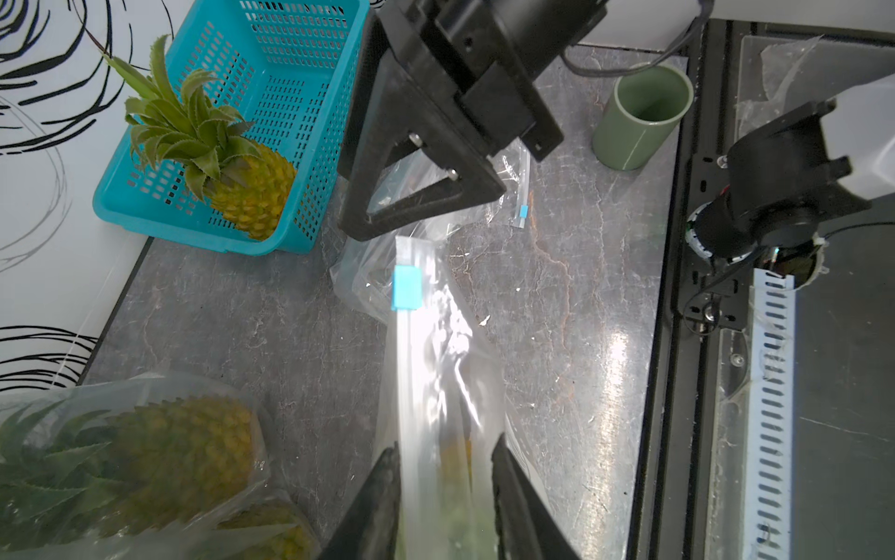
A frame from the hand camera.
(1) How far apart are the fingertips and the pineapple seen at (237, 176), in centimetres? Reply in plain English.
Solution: The distance separating the pineapple seen at (237, 176) from the fingertips is 33.3 cm.
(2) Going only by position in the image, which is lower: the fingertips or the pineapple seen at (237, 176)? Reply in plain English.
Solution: The fingertips are lower in the image.
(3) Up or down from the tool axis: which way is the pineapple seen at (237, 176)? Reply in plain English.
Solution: In the gripper frame, pointing straight at the pineapple seen at (237, 176) requires the gripper to move up.
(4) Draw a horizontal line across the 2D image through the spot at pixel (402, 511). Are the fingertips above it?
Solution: Yes.
